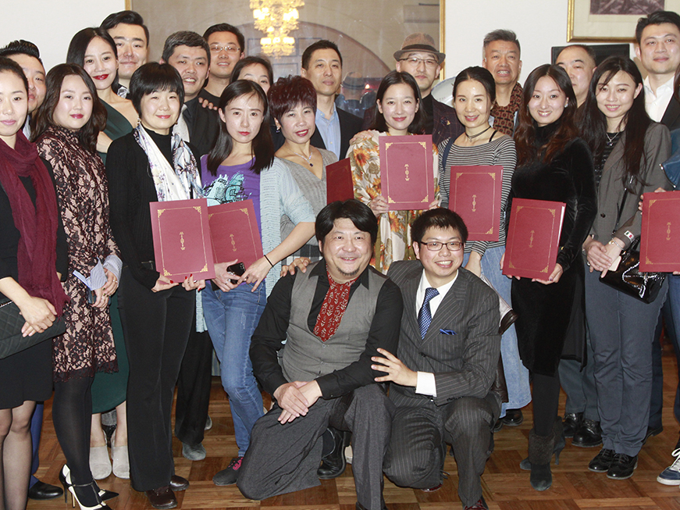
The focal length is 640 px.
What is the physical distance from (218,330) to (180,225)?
56 centimetres

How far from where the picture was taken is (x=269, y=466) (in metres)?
2.72

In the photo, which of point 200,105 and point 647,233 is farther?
point 200,105

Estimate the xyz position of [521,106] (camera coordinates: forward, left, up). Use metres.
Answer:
(3.02, -0.85, 0.69)

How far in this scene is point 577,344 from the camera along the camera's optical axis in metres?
2.87

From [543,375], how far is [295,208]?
132cm

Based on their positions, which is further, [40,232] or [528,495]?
[528,495]

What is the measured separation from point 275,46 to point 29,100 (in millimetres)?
3073

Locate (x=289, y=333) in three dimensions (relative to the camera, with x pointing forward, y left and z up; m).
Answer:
(2.83, 0.22, -0.34)

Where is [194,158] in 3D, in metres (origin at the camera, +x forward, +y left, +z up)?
(2.77, 0.63, 0.42)

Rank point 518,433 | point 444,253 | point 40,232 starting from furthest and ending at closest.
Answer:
point 518,433 > point 444,253 > point 40,232

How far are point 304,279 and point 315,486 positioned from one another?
917mm

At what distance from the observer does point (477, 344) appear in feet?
8.75

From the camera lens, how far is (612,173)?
2.89m

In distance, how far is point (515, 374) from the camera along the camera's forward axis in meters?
3.16

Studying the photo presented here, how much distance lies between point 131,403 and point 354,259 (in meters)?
1.08

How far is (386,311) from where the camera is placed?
2.68 meters

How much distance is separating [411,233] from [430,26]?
3.33 metres

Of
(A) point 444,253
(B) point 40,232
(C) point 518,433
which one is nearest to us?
(B) point 40,232

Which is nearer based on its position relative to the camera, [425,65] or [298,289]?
[298,289]

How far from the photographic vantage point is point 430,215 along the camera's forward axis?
2.72 meters

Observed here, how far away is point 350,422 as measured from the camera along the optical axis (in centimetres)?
265

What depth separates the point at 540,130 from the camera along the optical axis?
2965 millimetres
